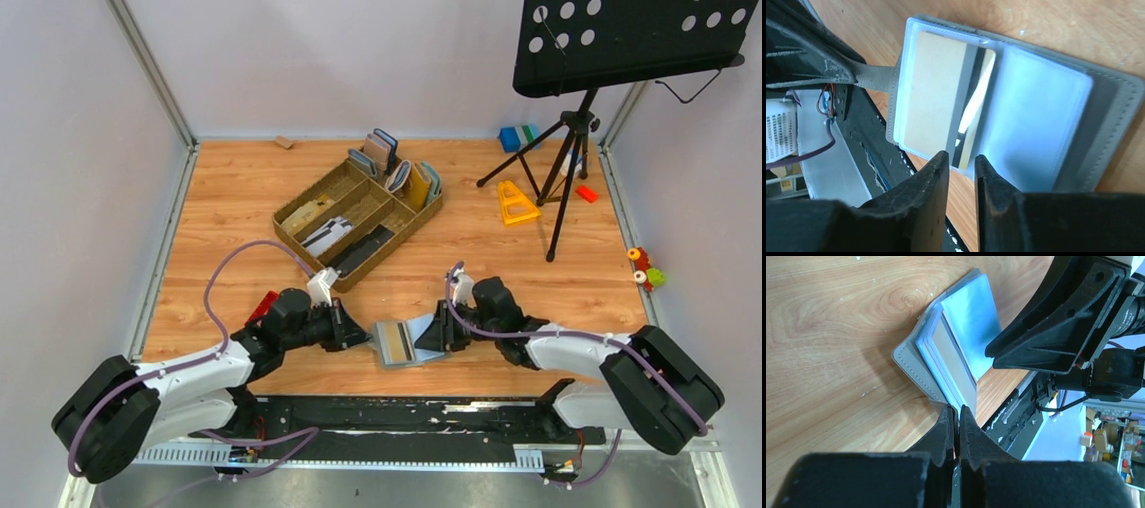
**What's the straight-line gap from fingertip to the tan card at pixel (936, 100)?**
4 cm.

